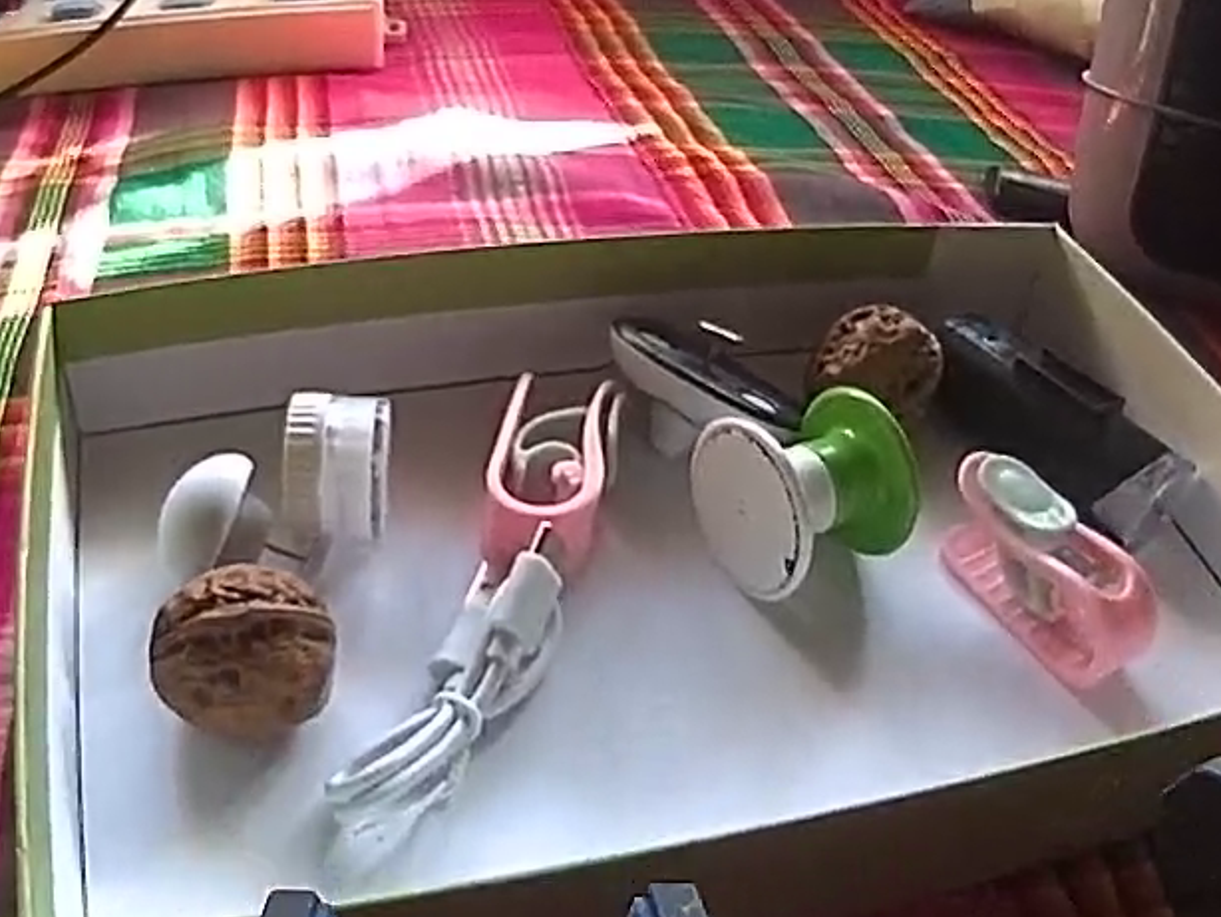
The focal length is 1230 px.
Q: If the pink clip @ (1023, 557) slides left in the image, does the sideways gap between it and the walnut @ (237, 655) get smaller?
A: yes
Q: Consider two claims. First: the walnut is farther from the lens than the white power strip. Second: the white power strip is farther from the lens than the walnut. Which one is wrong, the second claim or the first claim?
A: the first claim
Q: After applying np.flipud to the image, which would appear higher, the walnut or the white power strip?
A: the walnut
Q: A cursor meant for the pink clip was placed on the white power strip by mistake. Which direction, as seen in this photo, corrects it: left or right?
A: right
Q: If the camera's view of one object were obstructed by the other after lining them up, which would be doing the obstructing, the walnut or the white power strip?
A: the walnut
